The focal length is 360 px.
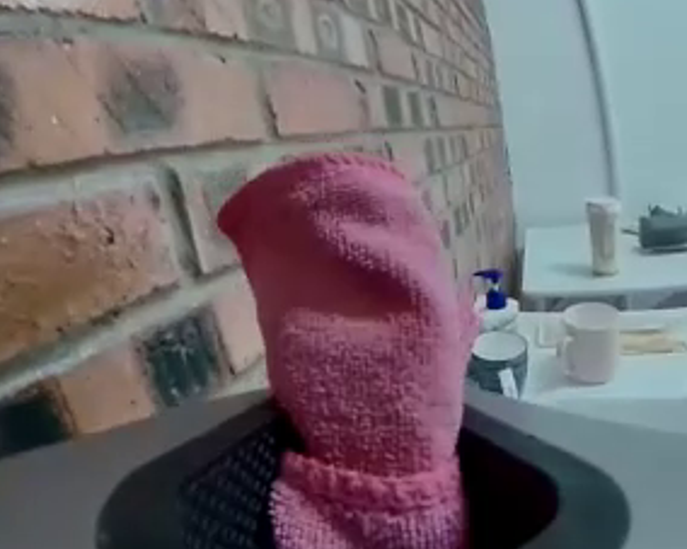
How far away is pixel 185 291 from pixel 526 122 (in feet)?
4.514

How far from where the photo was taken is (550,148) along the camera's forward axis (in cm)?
117.7

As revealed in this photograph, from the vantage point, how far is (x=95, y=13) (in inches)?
4.27

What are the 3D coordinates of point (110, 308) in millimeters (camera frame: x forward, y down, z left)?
(132, 16, 92)

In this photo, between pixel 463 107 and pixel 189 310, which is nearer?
pixel 189 310

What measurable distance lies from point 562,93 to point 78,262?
1455 millimetres

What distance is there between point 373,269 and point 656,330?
26.56 inches

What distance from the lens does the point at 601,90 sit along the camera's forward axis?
1014mm

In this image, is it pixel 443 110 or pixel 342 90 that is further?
pixel 443 110

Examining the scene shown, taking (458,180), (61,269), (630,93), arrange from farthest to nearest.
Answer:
(630,93) > (458,180) > (61,269)

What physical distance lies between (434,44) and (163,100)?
51.8 cm

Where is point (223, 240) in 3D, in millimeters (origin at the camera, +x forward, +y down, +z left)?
(181, -16, 61)

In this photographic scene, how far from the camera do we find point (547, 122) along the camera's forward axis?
1.145 m

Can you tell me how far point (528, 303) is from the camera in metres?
0.839

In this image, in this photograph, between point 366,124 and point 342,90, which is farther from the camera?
point 366,124

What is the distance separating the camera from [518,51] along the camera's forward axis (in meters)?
1.088

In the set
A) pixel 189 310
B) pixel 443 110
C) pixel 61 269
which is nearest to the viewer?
pixel 61 269

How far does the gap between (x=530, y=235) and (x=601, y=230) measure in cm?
47.2

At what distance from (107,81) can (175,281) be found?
0.300ft

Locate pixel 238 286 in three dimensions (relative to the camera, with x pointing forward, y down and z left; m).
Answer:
(0.192, 0.007, 0.056)

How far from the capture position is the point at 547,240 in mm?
1141

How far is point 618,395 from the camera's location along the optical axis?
43.4cm

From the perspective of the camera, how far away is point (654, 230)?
845mm
